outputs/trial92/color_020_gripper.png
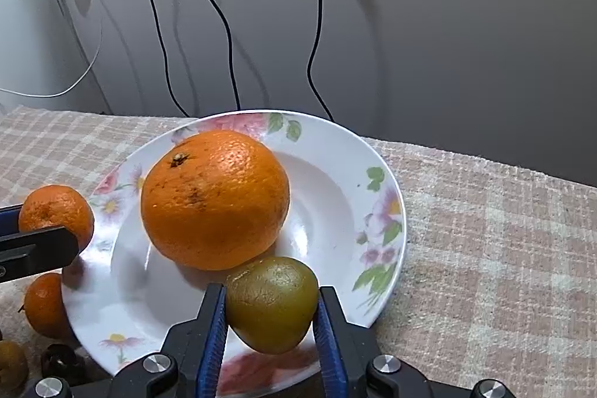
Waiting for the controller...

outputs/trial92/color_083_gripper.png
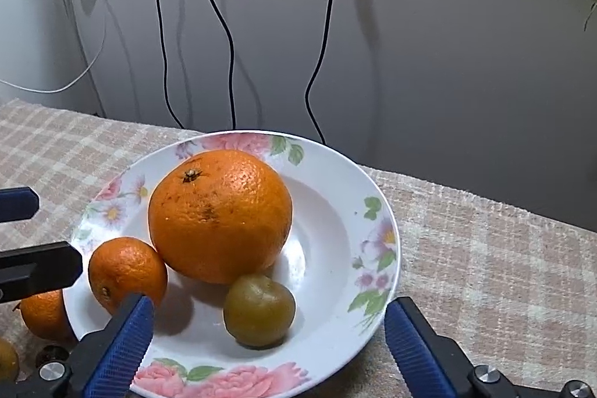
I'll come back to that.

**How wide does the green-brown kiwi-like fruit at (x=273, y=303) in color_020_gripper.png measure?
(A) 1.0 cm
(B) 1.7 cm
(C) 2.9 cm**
C

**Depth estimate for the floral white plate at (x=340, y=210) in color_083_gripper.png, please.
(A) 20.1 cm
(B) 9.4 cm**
A

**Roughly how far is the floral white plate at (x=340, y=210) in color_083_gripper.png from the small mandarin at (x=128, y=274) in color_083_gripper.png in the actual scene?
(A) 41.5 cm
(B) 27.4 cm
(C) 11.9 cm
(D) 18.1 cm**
C

